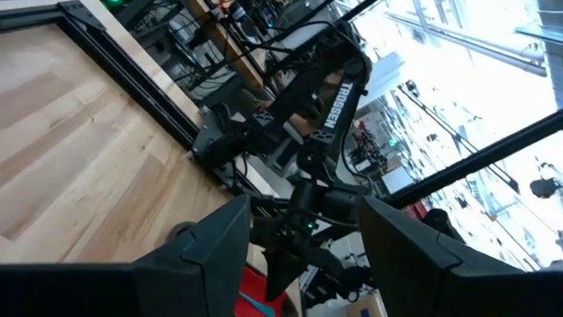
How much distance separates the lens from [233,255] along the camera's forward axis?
0.088 m

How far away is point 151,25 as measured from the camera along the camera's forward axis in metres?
2.181

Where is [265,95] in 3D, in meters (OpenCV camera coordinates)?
(-0.101, -0.366, 1.593)

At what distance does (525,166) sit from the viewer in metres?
3.426

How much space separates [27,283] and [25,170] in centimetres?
37.7

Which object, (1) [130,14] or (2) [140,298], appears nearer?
(2) [140,298]

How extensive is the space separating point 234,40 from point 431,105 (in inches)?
164.02

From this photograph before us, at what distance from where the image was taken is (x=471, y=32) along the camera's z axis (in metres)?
3.618

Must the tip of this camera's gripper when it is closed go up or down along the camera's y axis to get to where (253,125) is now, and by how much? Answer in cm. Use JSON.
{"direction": "up", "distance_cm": 9.2}

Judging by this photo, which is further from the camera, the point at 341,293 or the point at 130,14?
the point at 130,14

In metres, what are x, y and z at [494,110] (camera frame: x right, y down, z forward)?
(2.695, -0.645, 3.593)

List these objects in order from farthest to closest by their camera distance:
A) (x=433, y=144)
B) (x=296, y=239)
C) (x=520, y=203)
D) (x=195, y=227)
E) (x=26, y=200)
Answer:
(x=433, y=144)
(x=520, y=203)
(x=296, y=239)
(x=26, y=200)
(x=195, y=227)

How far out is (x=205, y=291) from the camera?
0.221 feet

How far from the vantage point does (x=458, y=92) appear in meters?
4.160

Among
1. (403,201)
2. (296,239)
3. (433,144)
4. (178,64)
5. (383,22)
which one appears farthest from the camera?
(383,22)

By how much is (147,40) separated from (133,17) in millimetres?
695

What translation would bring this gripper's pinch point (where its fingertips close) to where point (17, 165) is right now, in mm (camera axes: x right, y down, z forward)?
(-302, -15, 199)

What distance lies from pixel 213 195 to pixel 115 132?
0.223 metres

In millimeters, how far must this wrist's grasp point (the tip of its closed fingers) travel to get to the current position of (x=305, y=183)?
397

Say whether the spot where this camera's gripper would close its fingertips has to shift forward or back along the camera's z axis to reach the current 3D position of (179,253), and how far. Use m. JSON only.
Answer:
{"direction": "back", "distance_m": 0.046}

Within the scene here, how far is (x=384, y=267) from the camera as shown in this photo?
9.1 centimetres

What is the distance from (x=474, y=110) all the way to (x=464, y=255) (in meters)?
4.778

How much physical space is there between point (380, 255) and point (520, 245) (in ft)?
15.849

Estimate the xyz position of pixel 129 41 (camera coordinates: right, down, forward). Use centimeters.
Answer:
(-34.2, -26.5, 62.8)

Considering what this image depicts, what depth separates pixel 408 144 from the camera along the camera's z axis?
15.241 ft

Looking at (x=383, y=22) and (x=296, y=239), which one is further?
(x=383, y=22)

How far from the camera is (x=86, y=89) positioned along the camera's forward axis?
1.479ft
